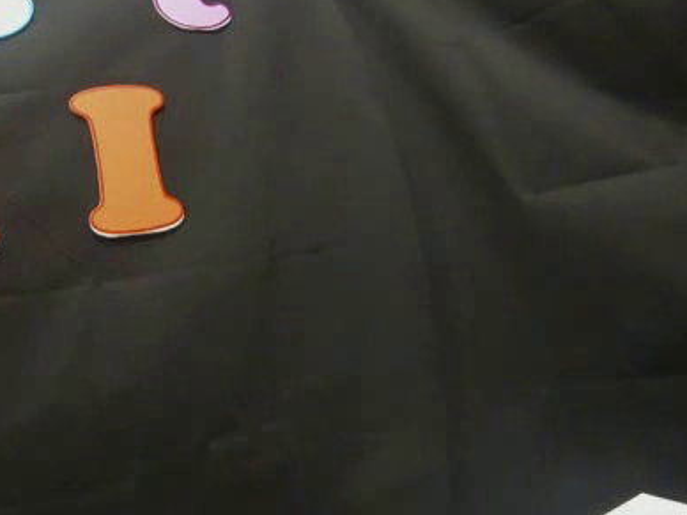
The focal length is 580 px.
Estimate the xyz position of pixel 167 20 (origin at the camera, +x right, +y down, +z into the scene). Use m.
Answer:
(-0.340, -0.633, 1.189)

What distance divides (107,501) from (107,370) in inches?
11.11

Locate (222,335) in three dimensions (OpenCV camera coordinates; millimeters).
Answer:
(-224, 166, 1053)

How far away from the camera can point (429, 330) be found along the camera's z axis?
48.71 inches

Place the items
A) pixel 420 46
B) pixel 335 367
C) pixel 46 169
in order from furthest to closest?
pixel 420 46 → pixel 335 367 → pixel 46 169

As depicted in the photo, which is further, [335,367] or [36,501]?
[335,367]

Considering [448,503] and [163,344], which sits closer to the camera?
[163,344]

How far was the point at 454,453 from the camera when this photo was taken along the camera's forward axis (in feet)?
3.902

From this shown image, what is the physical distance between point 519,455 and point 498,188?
0.630 m

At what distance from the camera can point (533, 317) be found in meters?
1.171

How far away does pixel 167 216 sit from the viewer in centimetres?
105.7

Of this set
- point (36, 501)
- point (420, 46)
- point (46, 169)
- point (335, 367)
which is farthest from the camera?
point (420, 46)

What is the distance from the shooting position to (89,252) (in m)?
0.969

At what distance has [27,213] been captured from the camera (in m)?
0.926

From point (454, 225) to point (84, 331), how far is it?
0.796 meters

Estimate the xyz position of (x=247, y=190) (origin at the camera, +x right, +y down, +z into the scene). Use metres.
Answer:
(-0.186, -0.155, 1.153)

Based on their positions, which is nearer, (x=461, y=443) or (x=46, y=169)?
(x=46, y=169)

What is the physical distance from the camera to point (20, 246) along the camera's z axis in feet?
2.975

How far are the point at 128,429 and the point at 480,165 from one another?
0.950 meters

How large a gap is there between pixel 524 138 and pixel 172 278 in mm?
825

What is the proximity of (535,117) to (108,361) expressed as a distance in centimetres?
106.1

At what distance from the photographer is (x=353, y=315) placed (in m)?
1.177

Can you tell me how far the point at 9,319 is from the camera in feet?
2.854
